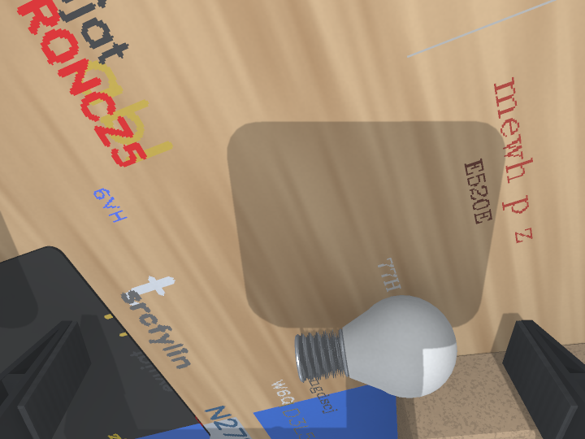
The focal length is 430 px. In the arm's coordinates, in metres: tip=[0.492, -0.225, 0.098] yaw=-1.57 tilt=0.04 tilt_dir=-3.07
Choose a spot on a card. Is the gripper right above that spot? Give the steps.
Card: pixel (118, 361)
Going straight down, the gripper lands at: (295, 316)
Error right in the image ≈ -0.052 m
Error up in the image ≈ -0.017 m
Image right, in the arm's axes = (cos(yaw), sin(yaw)) = (cos(-1.57), sin(-1.57)) = (0.001, -1.000)
Image up, in the arm's axes = (-sin(yaw), cos(yaw)) = (1.000, 0.001)
Move = error right * image right + error up * image up = -0.052 * (0.001, -1.000) + (-0.017) * (1.000, 0.001) = (-0.017, 0.052) m
New position = tip + move = (0.492, -0.225) + (-0.017, 0.052) = (0.475, -0.173) m
Distance to move = sqrt((-0.017)^2 + 0.052^2) = 0.055 m
Lined up (within 0.02 m)? 0.055 >= 0.02, so no
